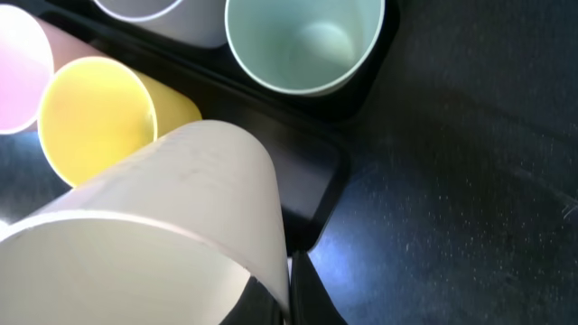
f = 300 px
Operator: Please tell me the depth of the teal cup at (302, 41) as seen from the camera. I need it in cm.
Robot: ~22.1 centimetres
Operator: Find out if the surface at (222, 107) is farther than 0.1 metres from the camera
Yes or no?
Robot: yes
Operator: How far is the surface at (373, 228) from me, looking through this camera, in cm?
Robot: ~22.8 centimetres
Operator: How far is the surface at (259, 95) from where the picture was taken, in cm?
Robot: ~23.4 centimetres
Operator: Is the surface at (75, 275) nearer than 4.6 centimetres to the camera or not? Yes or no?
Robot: no
